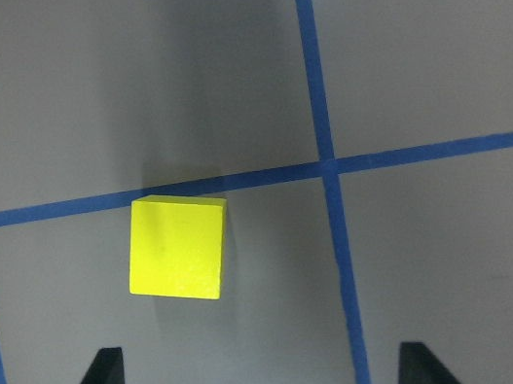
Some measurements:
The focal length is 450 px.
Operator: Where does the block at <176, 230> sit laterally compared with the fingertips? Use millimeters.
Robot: left 38 mm
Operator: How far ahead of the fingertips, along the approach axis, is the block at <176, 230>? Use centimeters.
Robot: 8.6 cm
